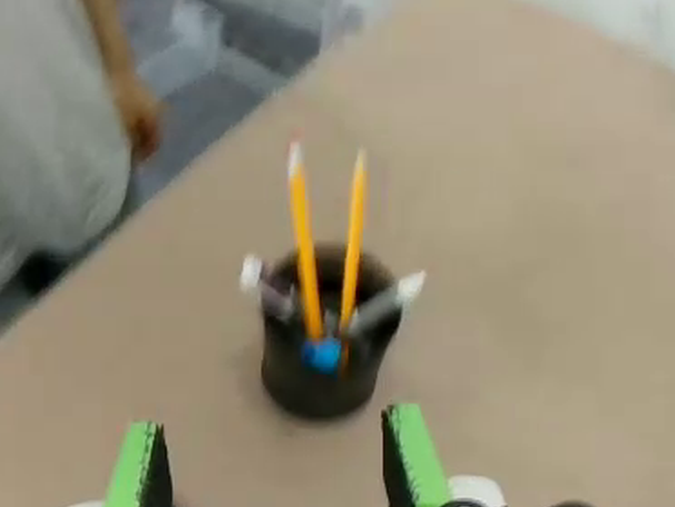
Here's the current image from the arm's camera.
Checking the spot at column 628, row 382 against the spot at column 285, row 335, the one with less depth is the spot at column 285, row 335.
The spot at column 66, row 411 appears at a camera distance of 0.415m.
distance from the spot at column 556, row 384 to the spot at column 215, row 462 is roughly 0.254m
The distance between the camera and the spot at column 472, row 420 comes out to 0.446m.
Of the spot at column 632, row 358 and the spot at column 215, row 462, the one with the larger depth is the spot at column 632, row 358.
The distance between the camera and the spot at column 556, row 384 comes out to 0.470m.
